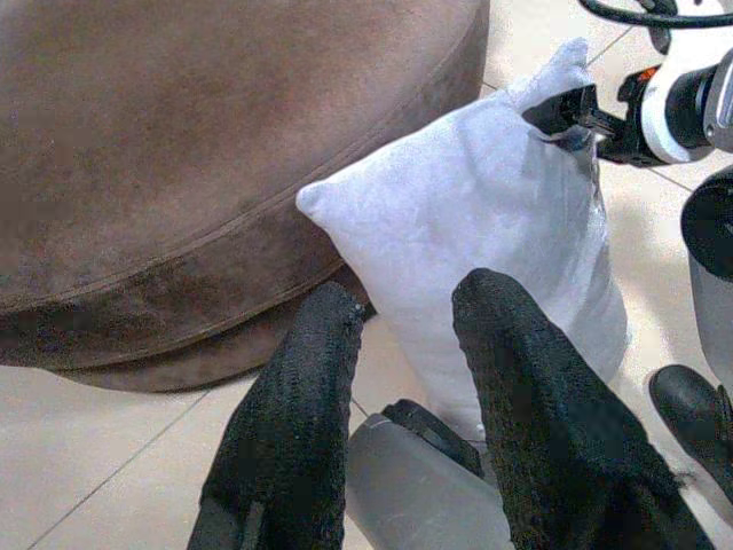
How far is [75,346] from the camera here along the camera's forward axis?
449 millimetres

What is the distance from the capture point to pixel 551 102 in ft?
1.16

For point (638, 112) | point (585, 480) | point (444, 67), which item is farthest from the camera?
point (444, 67)

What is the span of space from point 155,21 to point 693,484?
71.9 centimetres

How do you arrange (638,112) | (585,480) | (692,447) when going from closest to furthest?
(585,480), (638,112), (692,447)

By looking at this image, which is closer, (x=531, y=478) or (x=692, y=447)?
(x=531, y=478)

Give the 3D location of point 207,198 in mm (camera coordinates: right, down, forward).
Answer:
(-122, -57, 357)

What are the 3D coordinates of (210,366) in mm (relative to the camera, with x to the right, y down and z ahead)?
(-204, 119, 605)

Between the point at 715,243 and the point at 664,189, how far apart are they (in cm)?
38.5

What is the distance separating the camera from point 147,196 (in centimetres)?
35.0

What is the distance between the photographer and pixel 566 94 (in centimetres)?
34.5

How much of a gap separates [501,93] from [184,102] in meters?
0.25

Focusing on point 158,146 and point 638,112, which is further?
point 158,146

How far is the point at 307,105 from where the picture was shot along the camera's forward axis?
0.36m

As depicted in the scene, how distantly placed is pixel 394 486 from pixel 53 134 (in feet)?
1.19

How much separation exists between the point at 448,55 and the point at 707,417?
1.580 ft

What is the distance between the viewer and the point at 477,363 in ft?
0.29

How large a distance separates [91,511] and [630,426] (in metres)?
0.78

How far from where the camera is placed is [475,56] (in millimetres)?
472

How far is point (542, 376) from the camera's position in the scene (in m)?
0.07

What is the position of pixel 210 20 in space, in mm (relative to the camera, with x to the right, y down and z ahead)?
(-134, -215, 394)

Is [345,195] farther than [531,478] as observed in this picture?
Yes

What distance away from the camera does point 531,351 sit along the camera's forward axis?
69 millimetres
